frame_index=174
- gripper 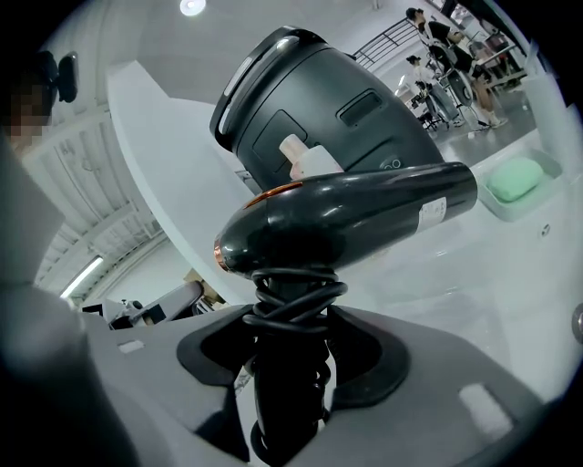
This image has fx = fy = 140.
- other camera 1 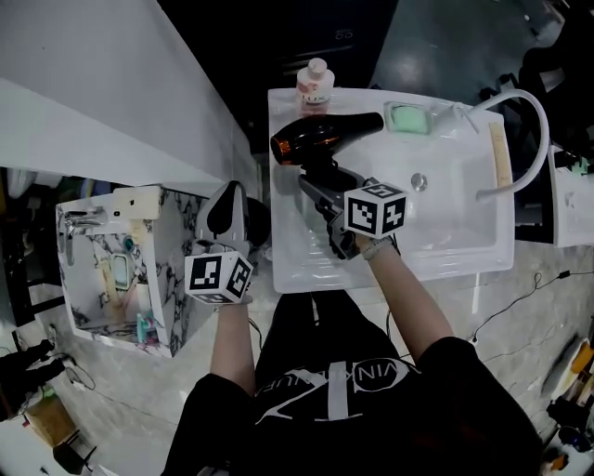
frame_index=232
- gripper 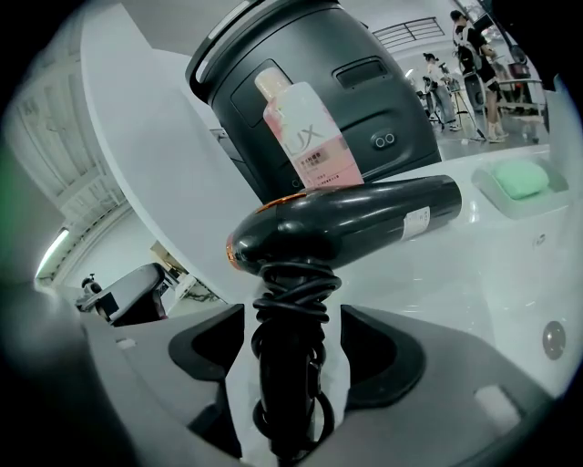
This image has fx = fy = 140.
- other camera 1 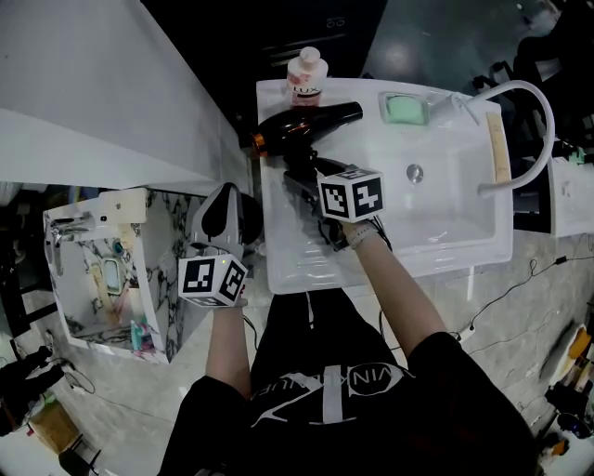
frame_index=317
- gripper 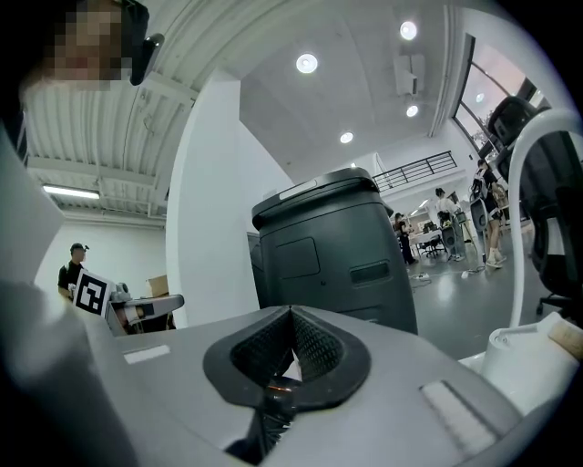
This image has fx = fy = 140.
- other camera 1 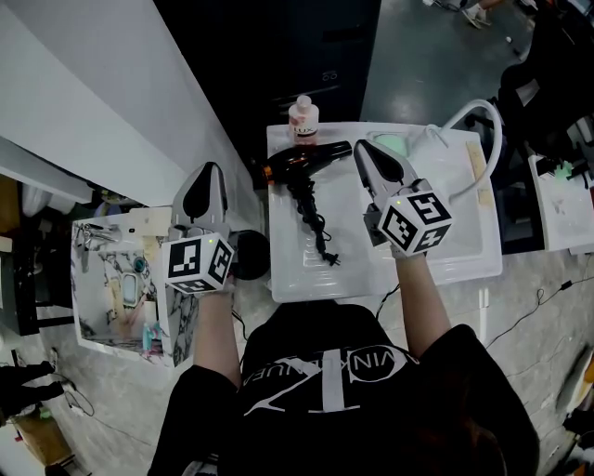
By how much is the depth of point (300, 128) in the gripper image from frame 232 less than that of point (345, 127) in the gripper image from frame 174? 15.9 cm
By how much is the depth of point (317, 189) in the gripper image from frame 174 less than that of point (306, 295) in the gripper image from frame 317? 35.8 cm
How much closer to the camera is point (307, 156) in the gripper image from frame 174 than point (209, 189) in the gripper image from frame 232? 11.2 cm
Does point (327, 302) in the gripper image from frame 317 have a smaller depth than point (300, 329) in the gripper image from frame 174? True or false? false
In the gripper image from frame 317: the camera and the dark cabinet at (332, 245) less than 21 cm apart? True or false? false
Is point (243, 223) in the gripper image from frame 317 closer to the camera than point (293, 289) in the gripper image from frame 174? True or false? false
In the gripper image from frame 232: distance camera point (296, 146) 13.6 cm
